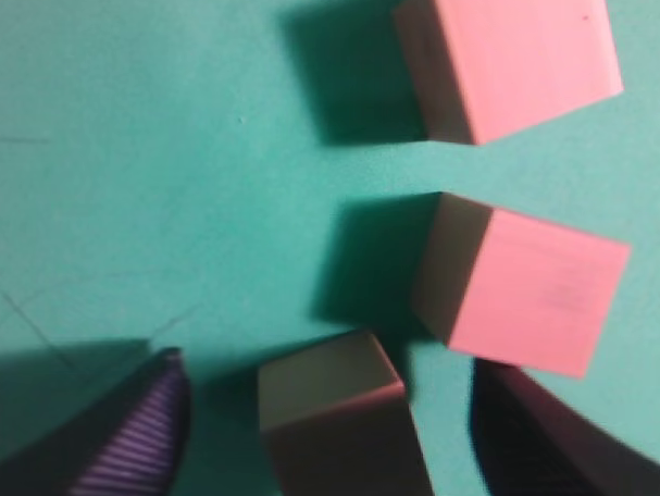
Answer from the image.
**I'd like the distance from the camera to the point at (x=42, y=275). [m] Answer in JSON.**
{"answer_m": 0.124}

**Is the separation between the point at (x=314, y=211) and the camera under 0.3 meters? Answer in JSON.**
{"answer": true}

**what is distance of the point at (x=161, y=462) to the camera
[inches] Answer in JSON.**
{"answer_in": 4.1}

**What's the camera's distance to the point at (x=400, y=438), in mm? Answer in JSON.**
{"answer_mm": 109}

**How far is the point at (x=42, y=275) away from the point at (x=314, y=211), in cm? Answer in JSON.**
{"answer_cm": 6.4}

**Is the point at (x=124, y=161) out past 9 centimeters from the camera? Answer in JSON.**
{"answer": true}

